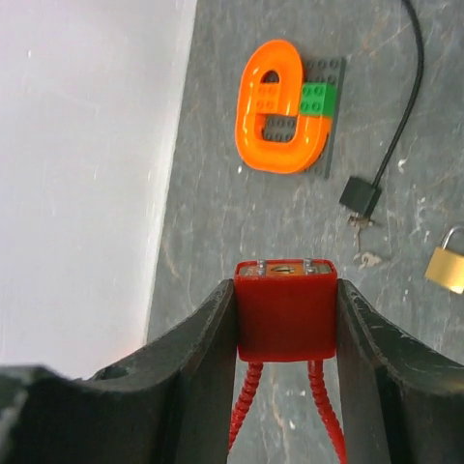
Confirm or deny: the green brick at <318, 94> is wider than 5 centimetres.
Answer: nope
